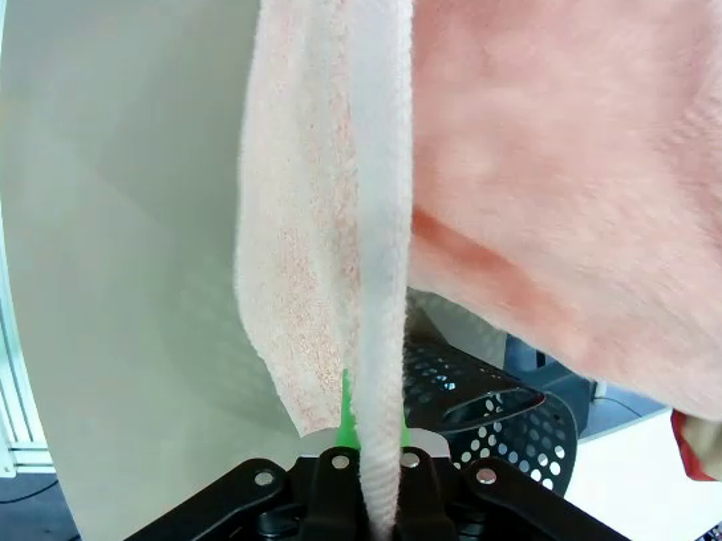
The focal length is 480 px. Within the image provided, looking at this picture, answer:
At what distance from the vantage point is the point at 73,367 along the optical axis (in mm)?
460

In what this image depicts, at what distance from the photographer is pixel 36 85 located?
15.21 inches

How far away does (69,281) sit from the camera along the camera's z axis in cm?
44.1

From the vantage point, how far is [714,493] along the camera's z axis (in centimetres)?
98.9

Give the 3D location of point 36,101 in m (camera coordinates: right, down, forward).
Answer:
(-0.332, -0.176, 0.391)

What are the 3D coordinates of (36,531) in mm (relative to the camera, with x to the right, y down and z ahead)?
(-1327, 1064, 1424)

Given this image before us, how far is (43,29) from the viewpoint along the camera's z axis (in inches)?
14.71

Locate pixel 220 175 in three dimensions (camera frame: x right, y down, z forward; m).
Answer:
(-0.142, -0.097, 0.468)

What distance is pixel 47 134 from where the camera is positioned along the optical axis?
402 millimetres

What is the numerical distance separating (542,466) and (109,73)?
2.061 ft

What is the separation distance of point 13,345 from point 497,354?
688 millimetres

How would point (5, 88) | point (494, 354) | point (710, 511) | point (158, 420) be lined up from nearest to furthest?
point (5, 88), point (158, 420), point (494, 354), point (710, 511)

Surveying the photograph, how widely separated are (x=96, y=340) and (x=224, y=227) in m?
0.191

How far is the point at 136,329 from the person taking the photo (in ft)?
1.554

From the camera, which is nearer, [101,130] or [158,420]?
[101,130]

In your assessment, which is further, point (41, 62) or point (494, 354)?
point (494, 354)

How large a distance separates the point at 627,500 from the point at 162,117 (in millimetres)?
1072

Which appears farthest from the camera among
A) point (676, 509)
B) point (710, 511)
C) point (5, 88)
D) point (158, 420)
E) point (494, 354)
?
point (710, 511)

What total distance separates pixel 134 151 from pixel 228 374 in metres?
0.263

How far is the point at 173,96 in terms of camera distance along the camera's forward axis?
43.5 centimetres

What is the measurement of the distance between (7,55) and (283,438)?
21.50 inches

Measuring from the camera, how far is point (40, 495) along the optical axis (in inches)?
55.76
